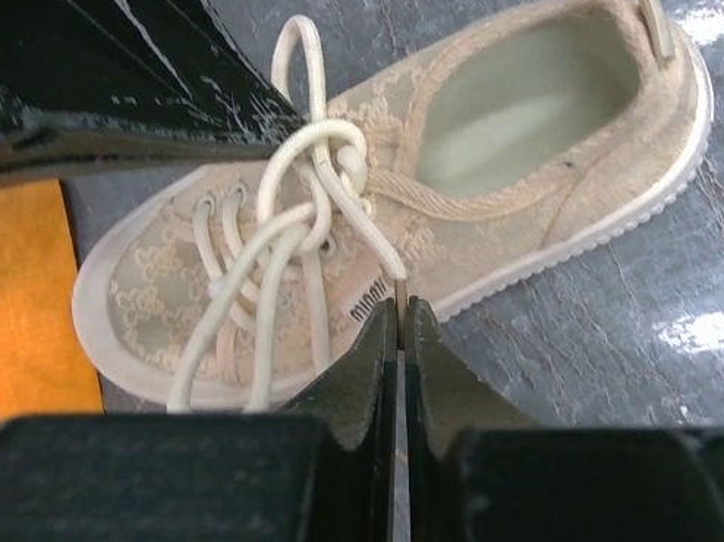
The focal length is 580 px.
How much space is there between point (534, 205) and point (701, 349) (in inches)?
4.06

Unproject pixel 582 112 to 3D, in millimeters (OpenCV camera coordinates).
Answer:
(66, -47, 164)

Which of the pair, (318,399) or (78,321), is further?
(78,321)

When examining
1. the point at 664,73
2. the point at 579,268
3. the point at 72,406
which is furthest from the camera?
the point at 72,406

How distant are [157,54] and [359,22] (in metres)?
0.12

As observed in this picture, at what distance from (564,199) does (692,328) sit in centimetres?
9.3

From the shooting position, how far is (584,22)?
0.431 feet

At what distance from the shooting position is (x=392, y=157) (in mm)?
162

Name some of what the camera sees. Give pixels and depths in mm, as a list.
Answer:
- shoe (578, 218): 153 mm

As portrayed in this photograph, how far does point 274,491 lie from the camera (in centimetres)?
3.2

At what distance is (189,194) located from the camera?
21.3 centimetres

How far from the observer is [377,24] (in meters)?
0.23

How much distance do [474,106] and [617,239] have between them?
0.08 m

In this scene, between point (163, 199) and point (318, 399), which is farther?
point (163, 199)

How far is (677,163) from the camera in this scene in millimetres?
154

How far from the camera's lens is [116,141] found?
0.13 m

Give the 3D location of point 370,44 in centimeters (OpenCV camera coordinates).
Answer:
(0.3, -9.3, 23.1)

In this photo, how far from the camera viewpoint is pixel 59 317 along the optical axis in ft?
0.96
